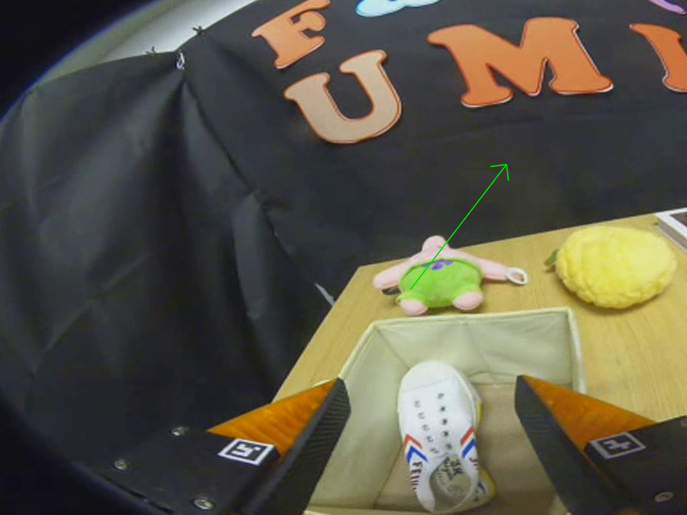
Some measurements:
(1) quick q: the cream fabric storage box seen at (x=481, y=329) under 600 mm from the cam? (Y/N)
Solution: Y.
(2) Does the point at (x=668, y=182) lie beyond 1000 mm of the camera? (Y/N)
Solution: N.
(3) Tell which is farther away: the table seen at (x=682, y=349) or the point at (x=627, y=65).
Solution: The point at (x=627, y=65).
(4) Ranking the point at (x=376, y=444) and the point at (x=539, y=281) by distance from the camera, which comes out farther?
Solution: The point at (x=539, y=281).
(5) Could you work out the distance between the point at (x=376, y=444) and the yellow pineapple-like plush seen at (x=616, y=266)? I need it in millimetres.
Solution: 360 mm.
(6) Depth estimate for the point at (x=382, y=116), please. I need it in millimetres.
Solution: 765 mm.
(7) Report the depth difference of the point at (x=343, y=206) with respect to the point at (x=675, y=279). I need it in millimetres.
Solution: 672 mm.
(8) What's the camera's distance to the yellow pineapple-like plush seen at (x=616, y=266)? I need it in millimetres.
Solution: 292 mm.
